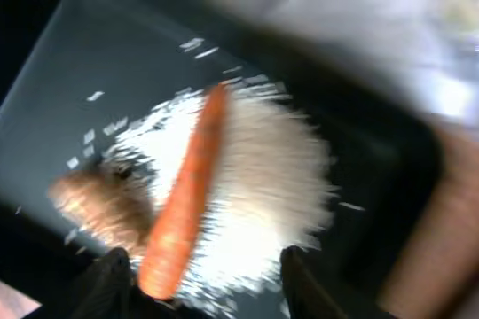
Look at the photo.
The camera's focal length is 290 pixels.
whats the distance to the brown scrap at [98, 206] from the gripper fingers
Spell it out.
Eleven centimetres
Tell me the distance between the camera and the white rice at [270, 204]. Spell it out.
Nineteen centimetres
You're trying to reach the white rice at [270, 204]. Move left or right?
Right
